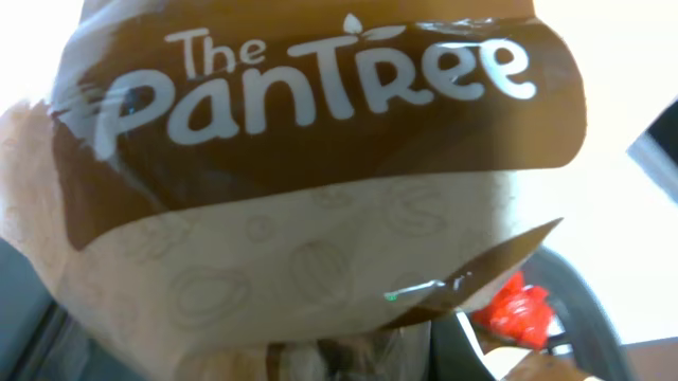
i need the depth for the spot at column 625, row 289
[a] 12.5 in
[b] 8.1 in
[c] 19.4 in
c
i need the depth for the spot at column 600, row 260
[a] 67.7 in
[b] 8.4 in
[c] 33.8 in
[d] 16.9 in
d
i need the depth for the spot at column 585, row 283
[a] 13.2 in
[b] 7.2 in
a
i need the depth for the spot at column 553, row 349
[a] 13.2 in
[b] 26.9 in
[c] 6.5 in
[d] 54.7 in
a
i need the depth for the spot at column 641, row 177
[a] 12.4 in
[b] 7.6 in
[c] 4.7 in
a
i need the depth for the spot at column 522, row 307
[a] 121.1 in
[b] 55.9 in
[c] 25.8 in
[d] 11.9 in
d
